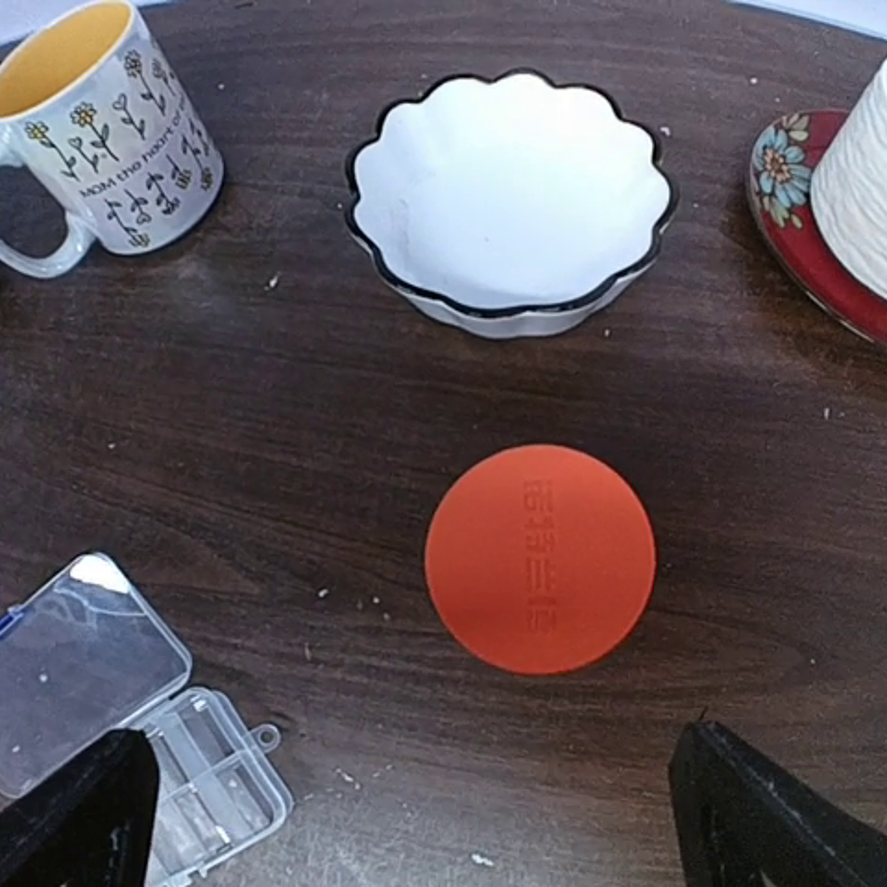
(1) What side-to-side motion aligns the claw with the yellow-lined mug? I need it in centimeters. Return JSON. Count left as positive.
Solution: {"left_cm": 13.8}
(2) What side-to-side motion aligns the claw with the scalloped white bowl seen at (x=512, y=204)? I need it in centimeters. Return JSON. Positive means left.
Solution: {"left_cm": -4.9}
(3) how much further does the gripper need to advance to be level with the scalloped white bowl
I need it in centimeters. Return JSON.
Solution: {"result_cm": 23.8}
